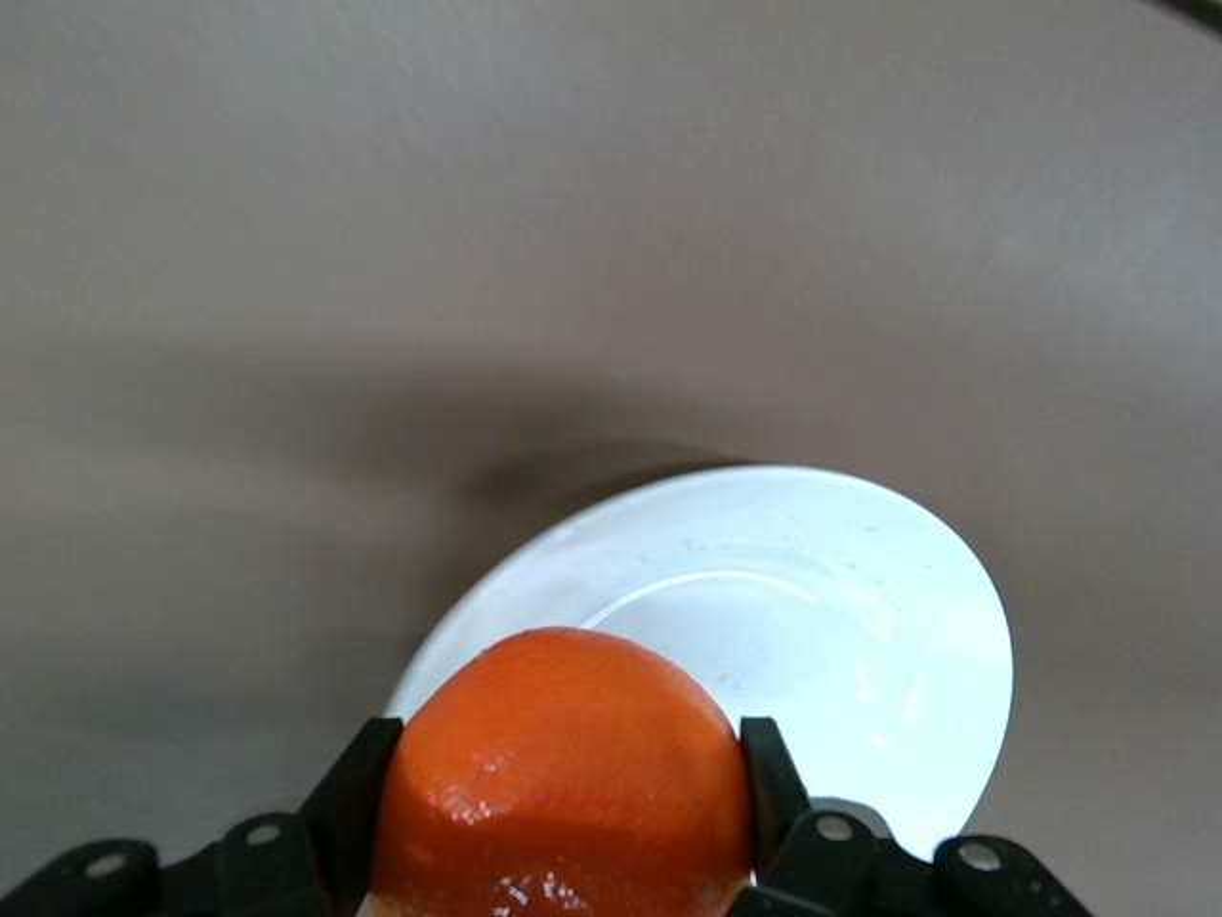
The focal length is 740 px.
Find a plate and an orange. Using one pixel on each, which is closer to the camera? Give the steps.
Plate: pixel (825, 606), depth ≈ 25.4 cm
Orange: pixel (566, 778), depth ≈ 11.9 cm
Comparison: 11.9 < 25.4
Closer to the camera: orange
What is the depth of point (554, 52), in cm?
19.4
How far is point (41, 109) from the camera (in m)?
0.17
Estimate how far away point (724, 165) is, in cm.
21.5
